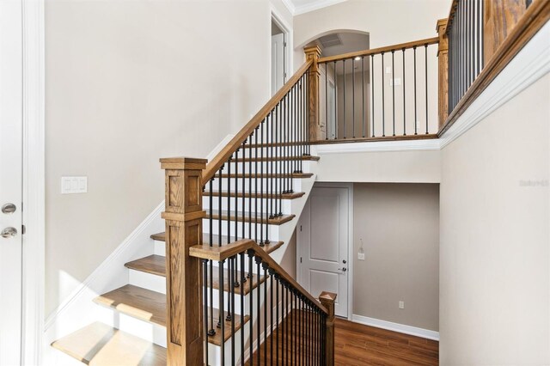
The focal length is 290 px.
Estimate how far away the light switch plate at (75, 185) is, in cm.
186.0
